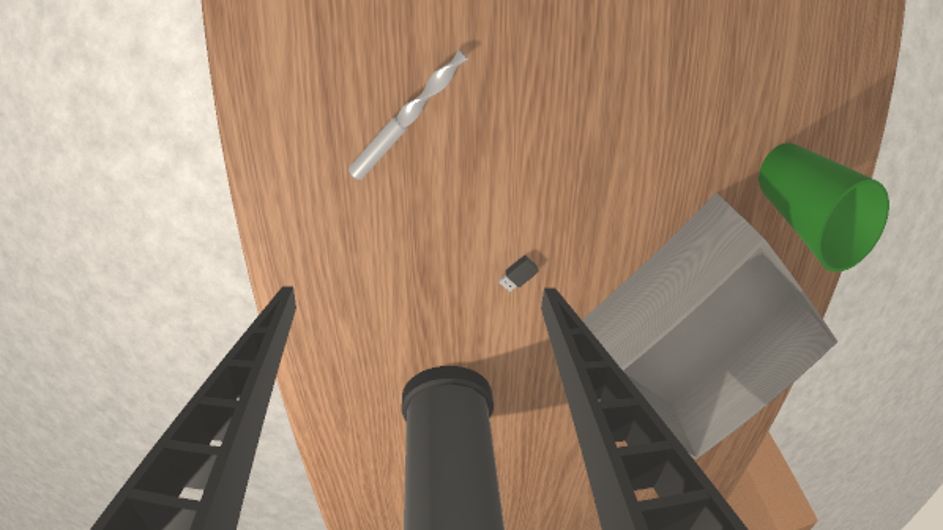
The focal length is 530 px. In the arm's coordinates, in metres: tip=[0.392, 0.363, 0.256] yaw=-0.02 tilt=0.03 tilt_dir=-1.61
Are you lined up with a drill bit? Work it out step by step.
Drill bit: pixel (404, 119)
Going straight down, the gripper lands at: (420, 115)
Error right in the image ≈ -0.011 m
Error up in the image ≈ 0.000 m
Image right, in the arm's axes = (cos(yaw), sin(yaw)) = (cos(-0.02), sin(-0.02)) = (1.000, -0.020)
Image up, in the arm's axes = (-sin(yaw), cos(yaw)) = (0.020, 1.000)
Move = error right × image right + error up × image up = -0.011 × (1.000, -0.020) + 0.000 × (0.020, 1.000) = (-0.011, 0.000) m
Target = tip + move = (0.392, 0.363) + (-0.011, 0.000) = (0.381, 0.363) m
Distance to move = √((-0.011)² + 0.000²) = 0.011 m
Lined up (within 0.02 m)? 0.011 < 0.02, so yes
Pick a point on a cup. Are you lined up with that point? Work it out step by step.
Cup: pixel (814, 197)
Going straight down, the gripper lands at: (420, 115)
Error right in the image ≈ 0.289 m
Error up in the image ≈ -0.022 m
Image right, in the arm's axes = (cos(yaw), sin(yaw)) = (cos(-0.02), sin(-0.02)) = (1.000, -0.020)
Image up, in the arm's axes = (-sin(yaw), cos(yaw)) = (0.020, 1.000)
Move = error right × image right + error up × image up = 0.289 × (1.000, -0.020) + (-0.022) × (0.020, 1.000) = (0.289, -0.028) m
Target = tip + move = (0.392, 0.363) + (0.289, -0.028) = (0.681, 0.335) m
Distance to move = √(0.289² + (-0.028)²) = 0.290 m
Lined up (within 0.02 m)? 0.290 ≥ 0.02, so no
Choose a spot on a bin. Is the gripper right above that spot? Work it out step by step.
Bin: pixel (719, 336)
Going straight down, the gripper lands at: (420, 115)
Error right in the image ≈ 0.310 m
Error up in the image ≈ -0.220 m
Image right, in the arm's axes = (cos(yaw), sin(yaw)) = (cos(-0.02), sin(-0.02)) = (1.000, -0.020)
Image up, in the arm's axes = (-sin(yaw), cos(yaw)) = (0.020, 1.000)
Move = error right × image right + error up × image up = 0.310 × (1.000, -0.020) + (-0.220) × (0.020, 1.000) = (0.306, -0.226) m
Target = tip + move = (0.392, 0.363) + (0.306, -0.226) = (0.698, 0.137) m
Distance to move = √(0.306² + (-0.226)²) = 0.380 m
Lined up (within 0.02 m)? 0.380 ≥ 0.02, so no
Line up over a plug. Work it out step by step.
Plug: pixel (519, 273)
Going straight down, the gripper lands at: (420, 115)
Error right in the image ≈ 0.083 m
Error up in the image ≈ -0.128 m
Image right, in the arm's axes = (cos(yaw), sin(yaw)) = (cos(-0.02), sin(-0.02)) = (1.000, -0.020)
Image up, in the arm's axes = (-sin(yaw), cos(yaw)) = (0.020, 1.000)
Move = error right × image right + error up × image up = 0.083 × (1.000, -0.020) + (-0.128) × (0.020, 1.000) = (0.080, -0.130) m
Target = tip + move = (0.392, 0.363) + (0.080, -0.130) = (0.472, 0.233) m
Distance to move = √(0.080² + (-0.130)²) = 0.153 m
Lined up before the move (within 0.02 m)? 0.153 ≥ 0.02, so no
